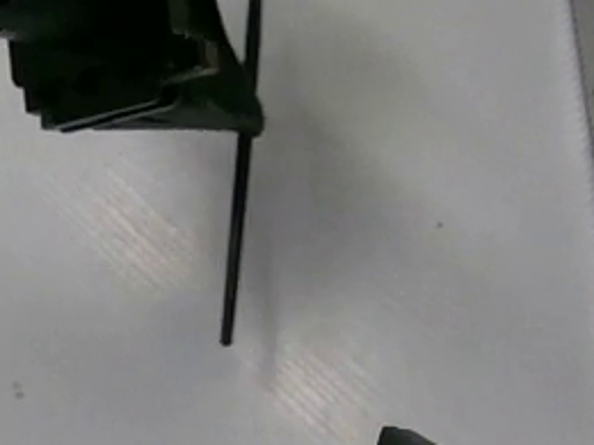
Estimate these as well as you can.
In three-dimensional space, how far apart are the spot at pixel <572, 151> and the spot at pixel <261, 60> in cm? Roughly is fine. 16
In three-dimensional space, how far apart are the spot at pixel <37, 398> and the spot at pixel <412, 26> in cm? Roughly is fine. 26
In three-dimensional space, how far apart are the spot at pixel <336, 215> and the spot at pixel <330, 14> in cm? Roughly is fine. 11
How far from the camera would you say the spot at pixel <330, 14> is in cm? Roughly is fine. 48
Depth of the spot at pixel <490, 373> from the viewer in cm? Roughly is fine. 42
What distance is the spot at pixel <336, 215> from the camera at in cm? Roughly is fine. 45
